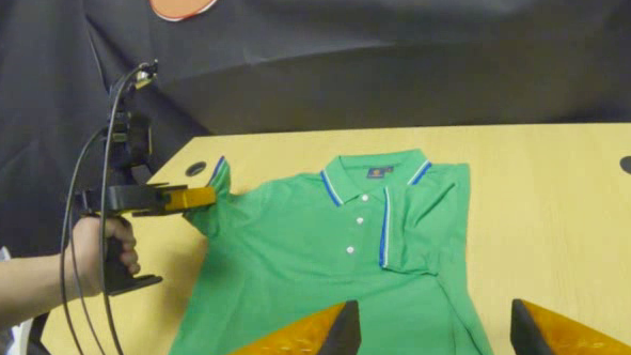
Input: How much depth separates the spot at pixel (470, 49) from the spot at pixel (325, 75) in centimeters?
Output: 14.8 cm.
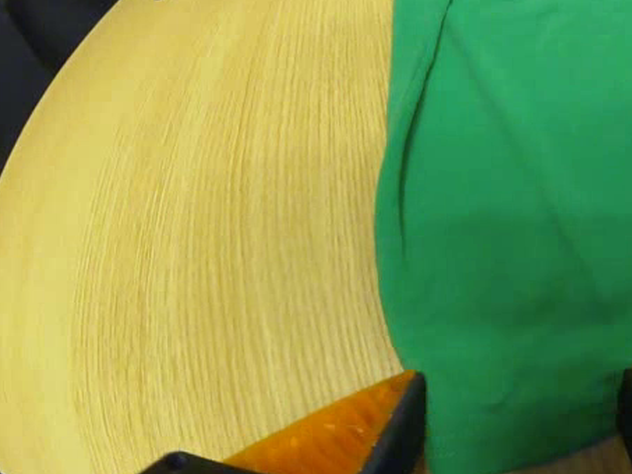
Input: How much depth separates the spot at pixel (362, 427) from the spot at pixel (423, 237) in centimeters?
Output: 4.9 cm.
